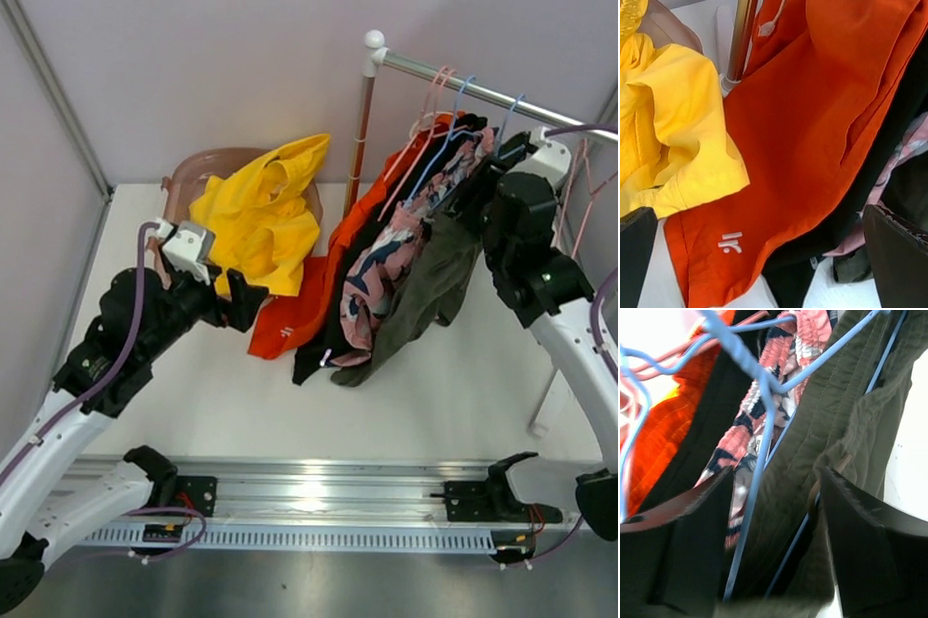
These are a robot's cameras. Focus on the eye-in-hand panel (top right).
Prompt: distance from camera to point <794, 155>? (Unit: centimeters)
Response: The camera is 42.1 centimeters from point <794, 155>.

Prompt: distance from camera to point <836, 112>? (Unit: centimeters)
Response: The camera is 29.4 centimeters from point <836, 112>.

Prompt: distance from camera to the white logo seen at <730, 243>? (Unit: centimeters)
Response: The camera is 44.5 centimeters from the white logo seen at <730, 243>.

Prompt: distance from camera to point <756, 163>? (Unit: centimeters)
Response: The camera is 47.4 centimeters from point <756, 163>.

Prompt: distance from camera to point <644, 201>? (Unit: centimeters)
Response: The camera is 34.0 centimeters from point <644, 201>.

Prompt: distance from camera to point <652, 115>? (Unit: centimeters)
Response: The camera is 40.9 centimeters from point <652, 115>.

